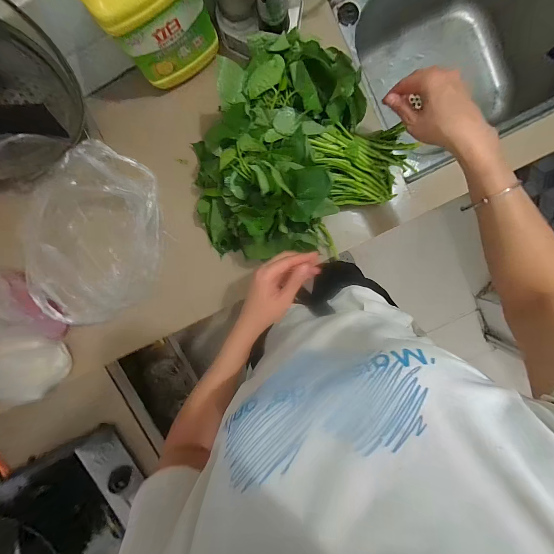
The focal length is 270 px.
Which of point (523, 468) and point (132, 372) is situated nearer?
point (523, 468)

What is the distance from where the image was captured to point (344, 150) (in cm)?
42.2

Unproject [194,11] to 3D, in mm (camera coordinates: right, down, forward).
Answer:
(-121, -390, 390)

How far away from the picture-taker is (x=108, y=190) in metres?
0.46

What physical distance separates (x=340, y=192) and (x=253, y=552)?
44.9 centimetres

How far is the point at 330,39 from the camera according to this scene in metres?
0.49

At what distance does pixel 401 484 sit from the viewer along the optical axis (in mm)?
158

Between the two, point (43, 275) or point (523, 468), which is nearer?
point (523, 468)

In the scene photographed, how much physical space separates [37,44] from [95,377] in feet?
3.19

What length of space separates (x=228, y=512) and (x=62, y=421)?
1.08 metres

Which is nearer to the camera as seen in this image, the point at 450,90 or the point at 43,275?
the point at 450,90

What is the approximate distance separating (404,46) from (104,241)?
858mm

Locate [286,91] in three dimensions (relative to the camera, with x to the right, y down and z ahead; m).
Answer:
(0.013, -0.275, 0.394)

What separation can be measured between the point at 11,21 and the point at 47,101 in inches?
3.95

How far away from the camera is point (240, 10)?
424mm

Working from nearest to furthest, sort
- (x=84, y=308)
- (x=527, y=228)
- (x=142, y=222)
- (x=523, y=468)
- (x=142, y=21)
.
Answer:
1. (x=523, y=468)
2. (x=527, y=228)
3. (x=142, y=21)
4. (x=142, y=222)
5. (x=84, y=308)

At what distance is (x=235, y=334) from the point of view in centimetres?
37.1

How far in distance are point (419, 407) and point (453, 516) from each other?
5.7 cm

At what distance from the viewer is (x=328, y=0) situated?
48.8 centimetres

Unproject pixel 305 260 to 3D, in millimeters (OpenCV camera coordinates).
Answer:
(39, -23, 369)

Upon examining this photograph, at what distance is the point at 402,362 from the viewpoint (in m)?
0.21

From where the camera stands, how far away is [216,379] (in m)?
0.37

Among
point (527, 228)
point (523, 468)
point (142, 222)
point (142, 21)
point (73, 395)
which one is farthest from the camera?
point (73, 395)
